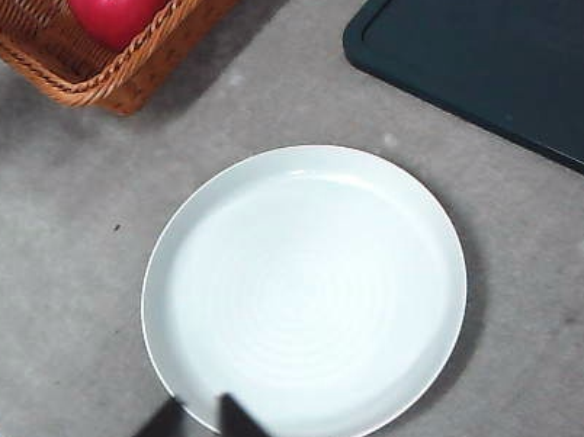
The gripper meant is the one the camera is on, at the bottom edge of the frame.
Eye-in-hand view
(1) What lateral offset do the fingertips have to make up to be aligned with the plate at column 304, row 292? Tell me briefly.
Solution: Just about 6.1 centimeters to the right.
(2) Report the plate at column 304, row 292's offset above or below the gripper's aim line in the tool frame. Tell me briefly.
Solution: Move 8.5 centimeters down.
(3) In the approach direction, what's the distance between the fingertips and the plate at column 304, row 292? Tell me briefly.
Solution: Roughly 24.6 centimeters ahead of the tips.
